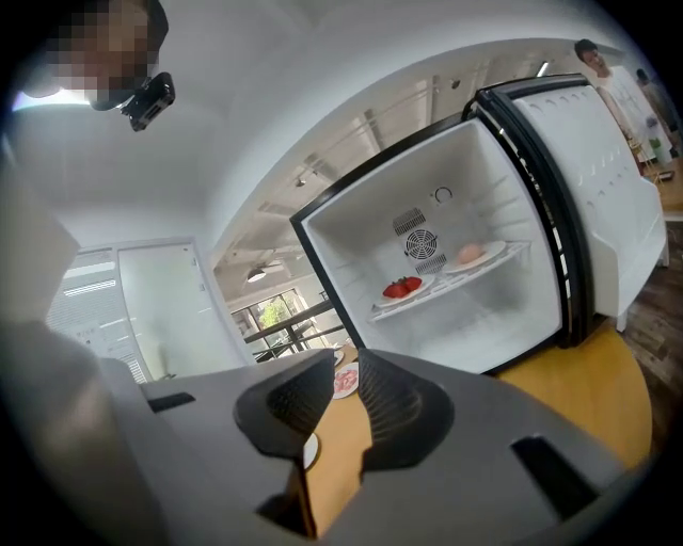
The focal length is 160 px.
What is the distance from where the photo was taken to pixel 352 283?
1.137 feet

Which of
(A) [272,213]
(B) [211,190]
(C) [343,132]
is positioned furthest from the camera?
(A) [272,213]

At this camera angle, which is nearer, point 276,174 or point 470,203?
point 470,203

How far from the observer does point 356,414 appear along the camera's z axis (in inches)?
12.95

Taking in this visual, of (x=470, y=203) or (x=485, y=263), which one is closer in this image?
(x=485, y=263)

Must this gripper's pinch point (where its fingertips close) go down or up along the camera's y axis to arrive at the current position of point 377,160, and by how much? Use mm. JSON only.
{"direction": "up", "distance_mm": 232}

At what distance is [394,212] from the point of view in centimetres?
42.4

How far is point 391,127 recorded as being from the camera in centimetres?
277.3

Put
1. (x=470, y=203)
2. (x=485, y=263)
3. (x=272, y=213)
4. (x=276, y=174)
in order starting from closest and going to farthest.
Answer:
(x=485, y=263), (x=470, y=203), (x=276, y=174), (x=272, y=213)

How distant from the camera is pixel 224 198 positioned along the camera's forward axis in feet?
4.681

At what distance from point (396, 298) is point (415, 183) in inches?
10.46

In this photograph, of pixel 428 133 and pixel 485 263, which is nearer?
pixel 428 133

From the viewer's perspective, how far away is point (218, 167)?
1440 mm

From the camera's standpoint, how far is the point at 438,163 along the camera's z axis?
0.264 meters

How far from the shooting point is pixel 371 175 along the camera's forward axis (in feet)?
0.775

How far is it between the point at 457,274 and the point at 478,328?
177 mm

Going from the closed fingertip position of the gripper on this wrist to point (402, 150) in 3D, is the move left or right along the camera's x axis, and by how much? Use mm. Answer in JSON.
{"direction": "right", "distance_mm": 96}

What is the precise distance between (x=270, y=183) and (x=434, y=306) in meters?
1.501

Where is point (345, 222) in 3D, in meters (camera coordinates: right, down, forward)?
(-0.002, -0.109, 0.352)

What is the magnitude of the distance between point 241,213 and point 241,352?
1477 millimetres

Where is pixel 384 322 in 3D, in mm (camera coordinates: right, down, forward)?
(95, 127, 383)

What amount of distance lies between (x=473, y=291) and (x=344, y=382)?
0.485m

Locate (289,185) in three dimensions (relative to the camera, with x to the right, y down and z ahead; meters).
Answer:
(-1.157, -1.773, 2.991)

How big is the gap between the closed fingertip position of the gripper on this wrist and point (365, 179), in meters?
0.245

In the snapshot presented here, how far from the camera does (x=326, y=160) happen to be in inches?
120.82

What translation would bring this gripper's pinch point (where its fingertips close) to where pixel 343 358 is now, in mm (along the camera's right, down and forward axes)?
(-6, 334, 556)

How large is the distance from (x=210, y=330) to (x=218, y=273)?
118.81 inches
